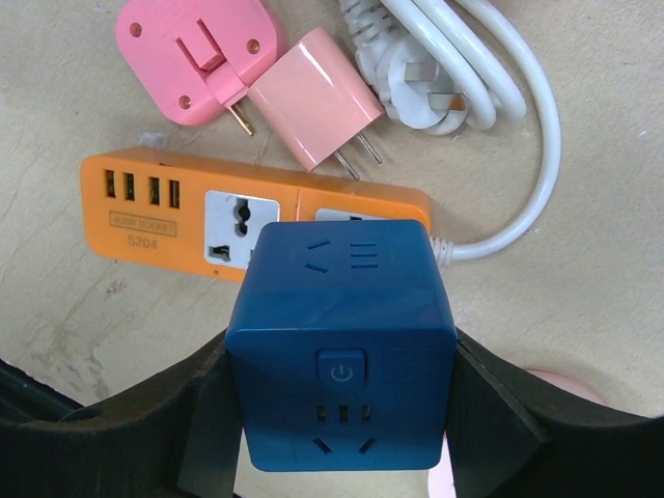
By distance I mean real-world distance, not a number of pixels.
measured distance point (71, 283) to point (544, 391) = 265 millimeters
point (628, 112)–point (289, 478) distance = 267 millimeters
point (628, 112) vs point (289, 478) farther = Point (289, 478)
